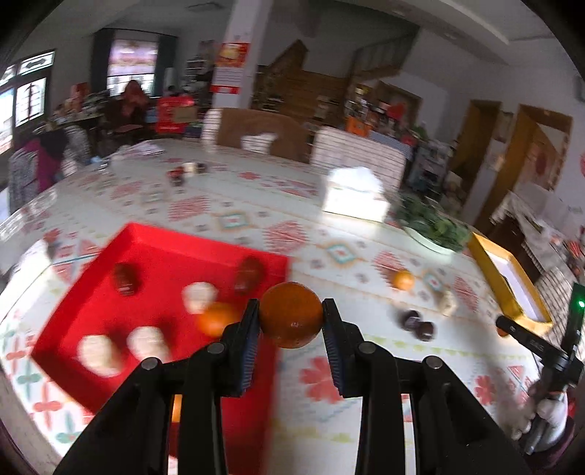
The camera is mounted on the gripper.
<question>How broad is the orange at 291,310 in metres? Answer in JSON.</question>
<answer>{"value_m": 0.034}</answer>
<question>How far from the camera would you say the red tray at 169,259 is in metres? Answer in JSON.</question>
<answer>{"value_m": 0.266}</answer>
